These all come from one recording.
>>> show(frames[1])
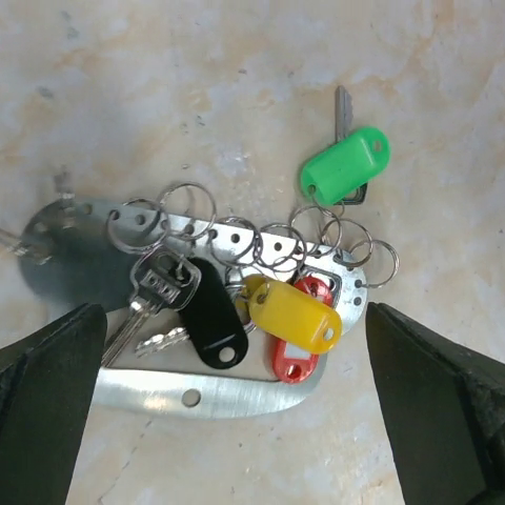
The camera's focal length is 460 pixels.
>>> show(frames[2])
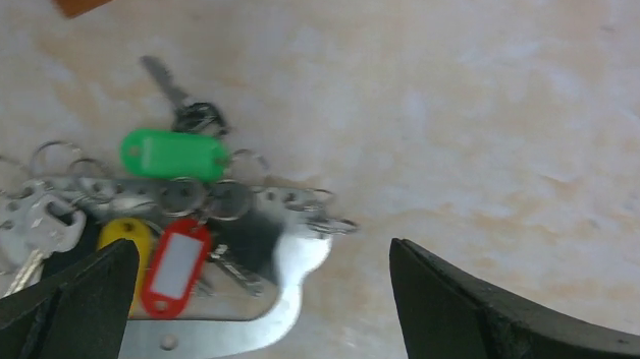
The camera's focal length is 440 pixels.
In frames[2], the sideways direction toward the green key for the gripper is left.
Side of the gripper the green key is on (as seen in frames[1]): right
